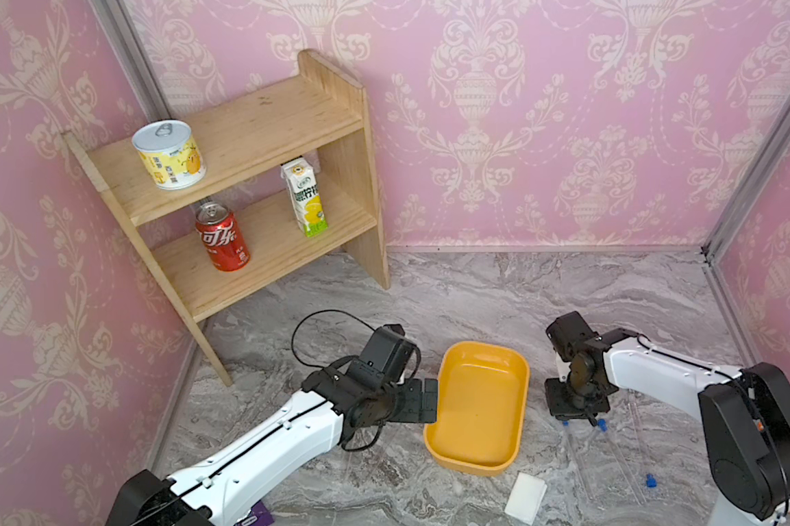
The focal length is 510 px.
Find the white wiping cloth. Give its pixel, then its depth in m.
(527, 494), 0.863 m
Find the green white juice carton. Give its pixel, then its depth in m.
(299, 176), 0.867 m
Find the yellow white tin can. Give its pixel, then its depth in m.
(169, 150), 0.673 m
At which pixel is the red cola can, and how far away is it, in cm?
(217, 224), 82.1 cm
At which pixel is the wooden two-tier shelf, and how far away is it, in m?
(218, 200), 1.156 m
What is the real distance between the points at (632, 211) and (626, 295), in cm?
19.9
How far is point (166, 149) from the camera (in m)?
0.68
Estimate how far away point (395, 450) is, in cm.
92.0
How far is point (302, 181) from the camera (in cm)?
87.1
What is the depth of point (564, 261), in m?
1.21
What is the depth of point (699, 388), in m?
0.54
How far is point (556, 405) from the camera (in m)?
0.85
